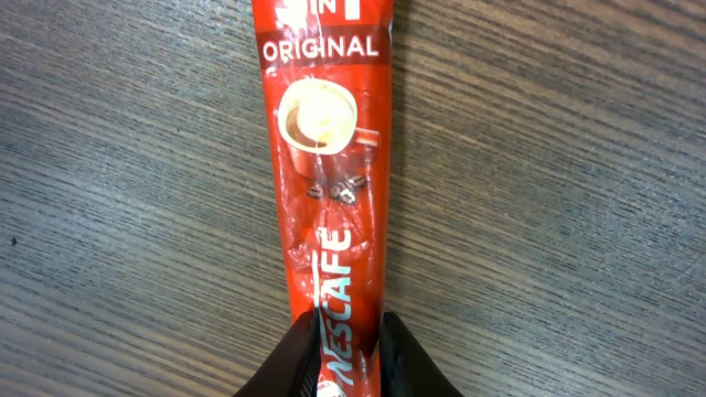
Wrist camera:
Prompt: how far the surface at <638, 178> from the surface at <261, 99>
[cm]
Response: 9.2

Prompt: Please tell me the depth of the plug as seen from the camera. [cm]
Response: not in this picture

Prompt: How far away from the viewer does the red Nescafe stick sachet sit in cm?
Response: 7.6

